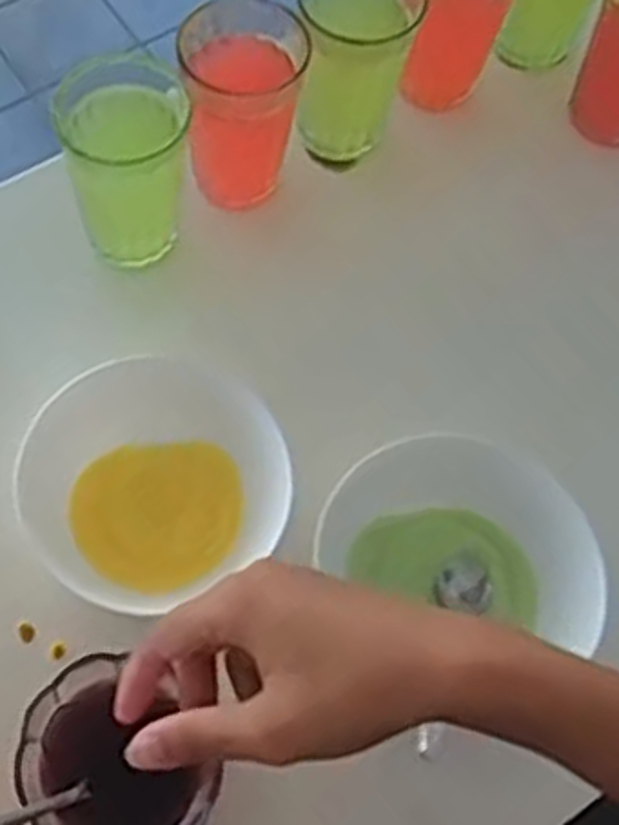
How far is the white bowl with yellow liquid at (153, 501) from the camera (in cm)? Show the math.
Edge pixels: (13, 485), (294, 485)
Real size ≈ 15.9 cm
Size in pixels = 294 − 13 = 281 px
Focal length ≈ 1100 px
Depth = focal length × real size / size in pixels = 1100 × 15.9 / 281 = 62.2 cm
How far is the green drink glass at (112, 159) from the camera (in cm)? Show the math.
Edge pixels: (98, 56), (160, 260)
Real size ≈ 13.1 cm
Size in pixels = √((160 − 98)² + (260 − 56)²) = 213 px
Depth = focal length × real size / size in pixels = 1100 × 13.1 / 213 = 67.7 cm
